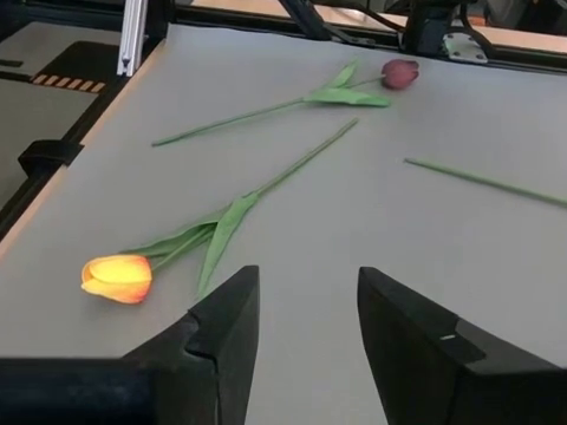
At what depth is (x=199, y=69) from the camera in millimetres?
467

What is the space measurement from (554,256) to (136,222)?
0.35 metres

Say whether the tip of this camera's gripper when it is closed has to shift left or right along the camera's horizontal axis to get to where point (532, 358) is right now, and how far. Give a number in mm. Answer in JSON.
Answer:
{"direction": "right", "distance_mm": 31}

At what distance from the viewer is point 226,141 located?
0.38 meters

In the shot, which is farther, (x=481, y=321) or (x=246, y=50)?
(x=246, y=50)

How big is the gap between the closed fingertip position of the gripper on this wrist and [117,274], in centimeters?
17.7

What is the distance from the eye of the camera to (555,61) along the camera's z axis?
1.704 feet

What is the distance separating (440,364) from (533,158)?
42.0cm

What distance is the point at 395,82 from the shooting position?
45.7 cm

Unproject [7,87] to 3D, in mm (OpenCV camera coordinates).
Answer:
(-1324, -598, 1786)

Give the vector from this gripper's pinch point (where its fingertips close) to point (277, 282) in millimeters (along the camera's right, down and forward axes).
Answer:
(-13, 33, 172)

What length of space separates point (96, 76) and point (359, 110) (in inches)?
74.34

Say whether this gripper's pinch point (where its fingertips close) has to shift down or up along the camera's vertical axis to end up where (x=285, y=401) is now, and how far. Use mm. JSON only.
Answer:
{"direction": "down", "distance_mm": 95}

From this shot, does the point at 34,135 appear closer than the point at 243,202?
No

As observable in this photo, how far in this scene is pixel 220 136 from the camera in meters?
0.39

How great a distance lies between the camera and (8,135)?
1.55 meters

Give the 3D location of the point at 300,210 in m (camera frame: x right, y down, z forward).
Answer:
(0.015, -0.002, 0.330)

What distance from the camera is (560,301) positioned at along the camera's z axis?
29.0 cm

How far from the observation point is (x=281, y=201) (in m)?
0.34

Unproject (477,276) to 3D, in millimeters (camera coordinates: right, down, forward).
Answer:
(151, 50, 299)

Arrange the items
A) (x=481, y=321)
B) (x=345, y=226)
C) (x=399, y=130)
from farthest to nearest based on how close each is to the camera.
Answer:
(x=399, y=130) → (x=345, y=226) → (x=481, y=321)

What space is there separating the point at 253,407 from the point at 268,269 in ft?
0.32

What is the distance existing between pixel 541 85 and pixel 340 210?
1.181ft

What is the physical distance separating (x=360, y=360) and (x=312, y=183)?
0.16m

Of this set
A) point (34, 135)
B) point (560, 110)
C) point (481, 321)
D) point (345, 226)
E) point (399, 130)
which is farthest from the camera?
point (34, 135)

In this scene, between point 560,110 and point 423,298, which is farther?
point 560,110

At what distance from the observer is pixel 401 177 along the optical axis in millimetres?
368
